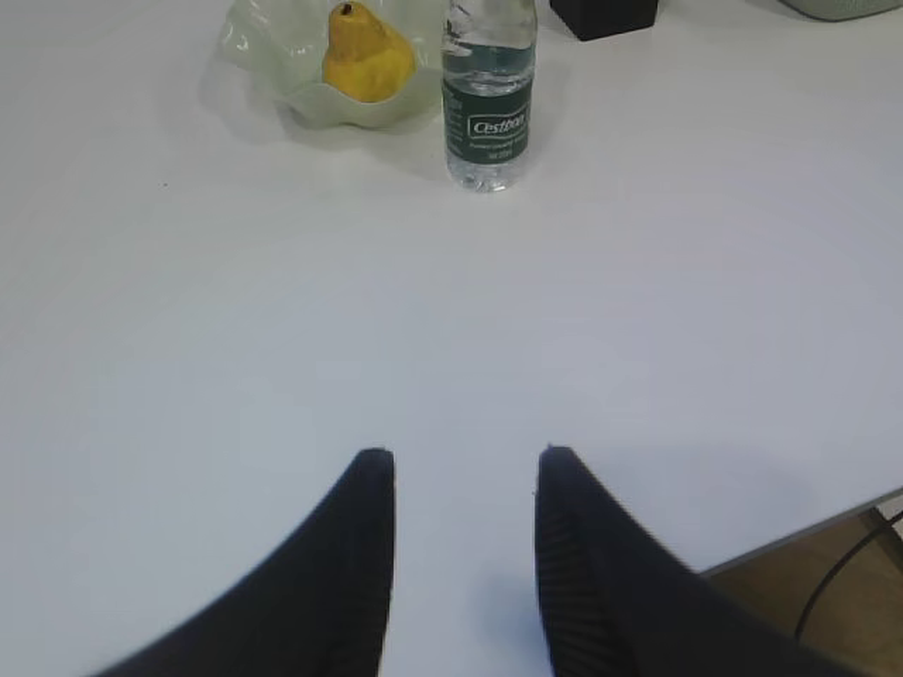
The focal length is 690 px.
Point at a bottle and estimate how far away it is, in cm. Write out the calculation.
Location: (490, 34)
Edges: (443, 95), (529, 95)
Apparent size = 529 − 443 = 86 px
True size ≈ 5.6 cm
Depth = focal length × true size ÷ apparent size = 690 × 5.6 ÷ 86 = 44.9 cm
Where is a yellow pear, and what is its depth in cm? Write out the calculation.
Location: (368, 62)
Edges: (329, 32), (401, 86)
Apparent size = √((401 − 329)² + (86 − 32)²) = 90 px
True size ≈ 6.5 cm
Depth = focal length × true size ÷ apparent size = 690 × 6.5 ÷ 90 = 49.8 cm
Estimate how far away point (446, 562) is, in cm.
33.4
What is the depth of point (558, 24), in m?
0.641
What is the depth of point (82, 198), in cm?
51.1
